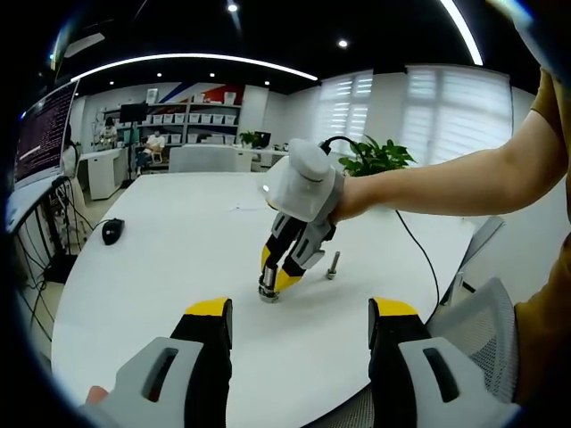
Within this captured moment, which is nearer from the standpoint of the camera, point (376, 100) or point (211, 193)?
point (211, 193)

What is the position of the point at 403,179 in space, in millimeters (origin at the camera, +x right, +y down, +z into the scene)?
(134, -47, 202)

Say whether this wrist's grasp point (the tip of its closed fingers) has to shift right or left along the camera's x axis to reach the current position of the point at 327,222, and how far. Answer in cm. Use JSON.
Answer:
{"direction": "right", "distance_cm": 3.4}

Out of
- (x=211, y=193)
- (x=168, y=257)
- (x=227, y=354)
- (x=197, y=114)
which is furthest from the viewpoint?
(x=197, y=114)

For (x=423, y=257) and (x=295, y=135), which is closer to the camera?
(x=423, y=257)

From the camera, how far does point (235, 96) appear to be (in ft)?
14.90

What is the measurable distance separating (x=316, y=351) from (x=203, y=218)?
1.483 ft

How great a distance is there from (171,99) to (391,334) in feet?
20.73

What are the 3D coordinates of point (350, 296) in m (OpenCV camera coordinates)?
(0.102, 0.147, 0.320)

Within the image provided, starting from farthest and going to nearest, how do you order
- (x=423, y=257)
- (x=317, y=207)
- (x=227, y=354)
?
(x=423, y=257) > (x=317, y=207) > (x=227, y=354)

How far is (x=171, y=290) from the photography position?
0.25 m

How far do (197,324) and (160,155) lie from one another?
4.78 m

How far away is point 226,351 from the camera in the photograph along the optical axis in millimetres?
65

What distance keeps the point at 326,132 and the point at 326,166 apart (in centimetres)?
416.7

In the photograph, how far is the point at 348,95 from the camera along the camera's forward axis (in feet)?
10.46

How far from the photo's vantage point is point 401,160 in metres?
0.81

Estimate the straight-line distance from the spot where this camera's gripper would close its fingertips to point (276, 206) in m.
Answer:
0.10

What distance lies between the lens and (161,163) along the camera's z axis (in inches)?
135.21

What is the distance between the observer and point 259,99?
4880 mm

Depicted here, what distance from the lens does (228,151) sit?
3.654 ft

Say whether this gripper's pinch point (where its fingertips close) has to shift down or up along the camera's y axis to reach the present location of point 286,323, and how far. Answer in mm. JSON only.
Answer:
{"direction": "down", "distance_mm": 98}

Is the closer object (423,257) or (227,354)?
(227,354)

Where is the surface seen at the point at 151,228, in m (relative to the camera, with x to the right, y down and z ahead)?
(-0.382, 0.029, 0.388)

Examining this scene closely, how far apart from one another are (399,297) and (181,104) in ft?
19.68

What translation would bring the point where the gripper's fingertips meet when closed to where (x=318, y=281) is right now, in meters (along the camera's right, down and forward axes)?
(0.040, 0.065, 0.234)

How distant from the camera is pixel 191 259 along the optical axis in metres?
0.33

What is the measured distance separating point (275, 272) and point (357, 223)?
482mm
